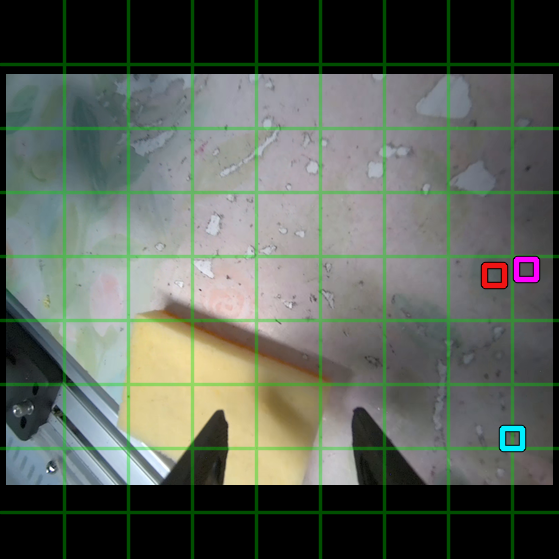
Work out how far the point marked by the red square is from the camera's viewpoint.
0.100 m
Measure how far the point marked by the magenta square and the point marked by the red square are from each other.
0.011 m
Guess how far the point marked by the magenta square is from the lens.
0.096 m
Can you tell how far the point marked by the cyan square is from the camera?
0.099 m
